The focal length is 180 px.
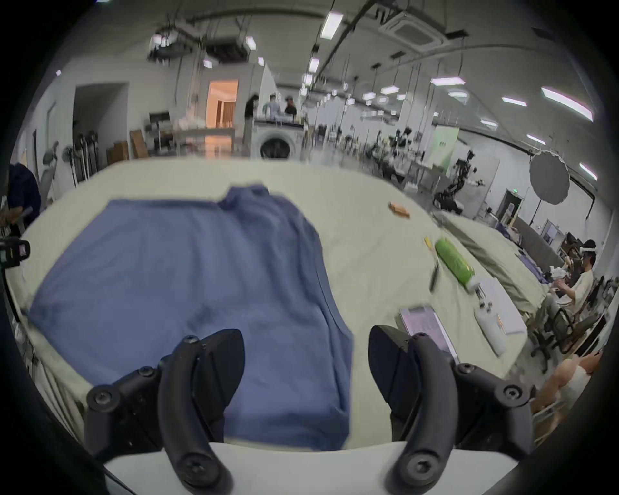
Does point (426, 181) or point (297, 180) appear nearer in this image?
point (297, 180)

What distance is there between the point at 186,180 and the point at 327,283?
0.654 m

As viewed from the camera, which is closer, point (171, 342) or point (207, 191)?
point (171, 342)

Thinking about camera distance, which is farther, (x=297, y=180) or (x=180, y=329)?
(x=297, y=180)

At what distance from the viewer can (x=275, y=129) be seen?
5.772ft

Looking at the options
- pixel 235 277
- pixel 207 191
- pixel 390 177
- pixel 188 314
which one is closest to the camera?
pixel 188 314

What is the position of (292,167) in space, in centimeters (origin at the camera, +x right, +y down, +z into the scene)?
(-9.2, -42.6, 90.2)

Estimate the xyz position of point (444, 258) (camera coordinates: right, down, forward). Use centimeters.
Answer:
(37.3, 2.9, 42.1)

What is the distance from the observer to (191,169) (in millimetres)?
695

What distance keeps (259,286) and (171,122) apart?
742.0cm

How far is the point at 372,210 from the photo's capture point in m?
0.601

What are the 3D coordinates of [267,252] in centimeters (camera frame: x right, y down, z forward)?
(-7.6, 0.7, 32.6)

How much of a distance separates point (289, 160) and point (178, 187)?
173.9 cm

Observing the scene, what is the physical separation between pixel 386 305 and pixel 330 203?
1.259ft

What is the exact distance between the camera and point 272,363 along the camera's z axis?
185 millimetres

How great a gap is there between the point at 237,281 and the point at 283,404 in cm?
18.9

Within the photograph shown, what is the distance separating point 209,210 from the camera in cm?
40.4

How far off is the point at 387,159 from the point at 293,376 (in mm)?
5760

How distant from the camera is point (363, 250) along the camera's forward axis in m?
0.392

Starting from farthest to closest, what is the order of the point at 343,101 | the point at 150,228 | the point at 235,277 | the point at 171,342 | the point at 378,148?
the point at 378,148 > the point at 343,101 > the point at 150,228 > the point at 235,277 > the point at 171,342

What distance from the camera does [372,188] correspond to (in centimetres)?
86.8

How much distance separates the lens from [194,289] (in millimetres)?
241

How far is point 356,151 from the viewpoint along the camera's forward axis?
7.008 m
